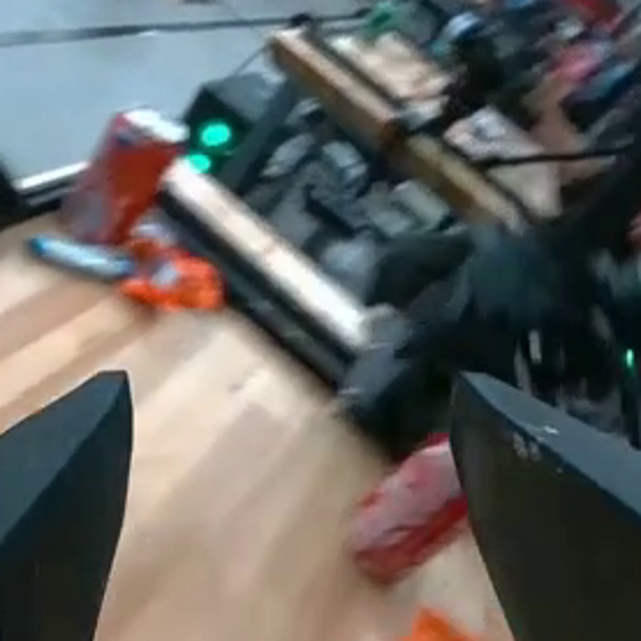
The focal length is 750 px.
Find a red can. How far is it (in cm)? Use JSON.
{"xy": [112, 197], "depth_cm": 63.8}
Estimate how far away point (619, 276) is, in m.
0.409
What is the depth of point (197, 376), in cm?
62.6
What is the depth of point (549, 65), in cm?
177.2
